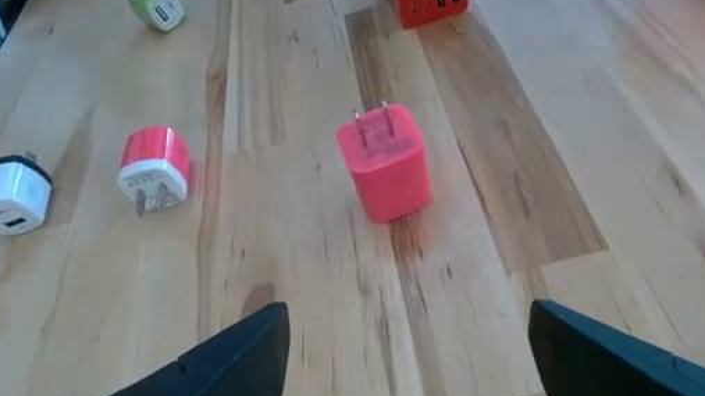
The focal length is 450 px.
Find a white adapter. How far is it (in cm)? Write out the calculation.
Pixel: (13, 185)
Edge pixels: (2, 234), (21, 156)
Apparent size = √((21 − 2)² + (234 − 156)²) = 80 px
Physical size ≈ 4.7 cm
Distance = focal length × physical size / apparent size = 450 × 4.7 / 80 = 26.4 cm
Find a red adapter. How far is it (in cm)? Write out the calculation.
Pixel: (381, 141)
Edge pixels: (369, 112), (409, 212)
Apparent size = √((409 − 369)² + (212 − 112)²) = 108 px
Physical size ≈ 4.9 cm
Distance = focal length × physical size / apparent size = 450 × 4.9 / 108 = 20.4 cm
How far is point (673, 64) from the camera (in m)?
0.233
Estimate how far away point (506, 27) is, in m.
0.278
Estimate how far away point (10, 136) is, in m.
0.326
